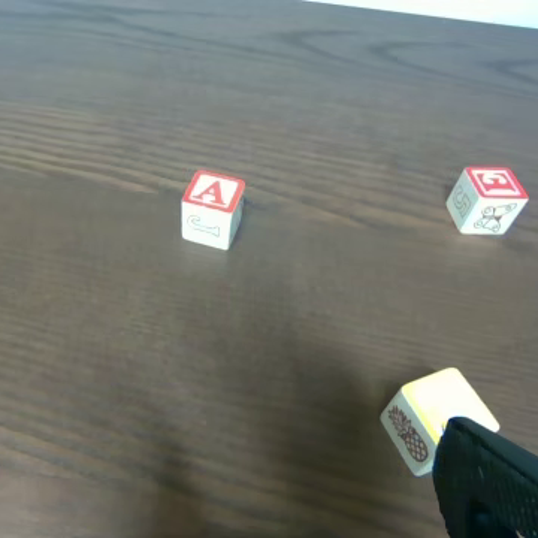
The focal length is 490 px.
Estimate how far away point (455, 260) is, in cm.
29.2
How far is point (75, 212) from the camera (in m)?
0.30
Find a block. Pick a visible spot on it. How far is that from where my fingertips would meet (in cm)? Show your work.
Where the fingertips would meet: at (204, 442), depth: about 9.5 cm
Block: at (437, 398), depth: about 19.9 cm
Forward = object depth - fingertip depth = 19.9 - 9.5 = 10.4 cm
Right of the fingertips: about 9.5 cm
Down from the fingertips: about 1.9 cm
Straight-line distance = sqrt(forward^2 + right^2 + down^2) = sqrt(10.4^2 + 9.5^2 + 1.9^2) = 14.2 cm
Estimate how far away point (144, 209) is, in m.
0.31
